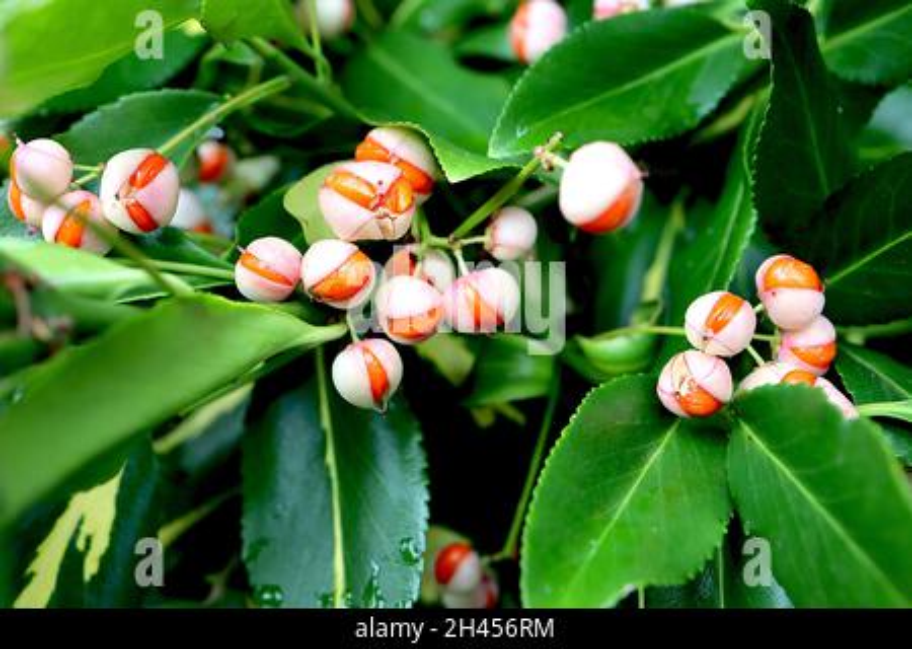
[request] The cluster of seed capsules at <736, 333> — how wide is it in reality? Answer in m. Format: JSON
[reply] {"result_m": 0.023}
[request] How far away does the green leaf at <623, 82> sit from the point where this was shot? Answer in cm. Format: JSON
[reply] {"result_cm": 22.9}
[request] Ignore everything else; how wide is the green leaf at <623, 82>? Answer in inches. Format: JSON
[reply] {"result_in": 0.7}
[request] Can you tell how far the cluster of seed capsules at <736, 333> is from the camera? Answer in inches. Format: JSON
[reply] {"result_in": 7.8}
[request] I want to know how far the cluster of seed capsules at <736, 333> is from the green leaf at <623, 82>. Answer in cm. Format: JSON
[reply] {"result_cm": 4.7}
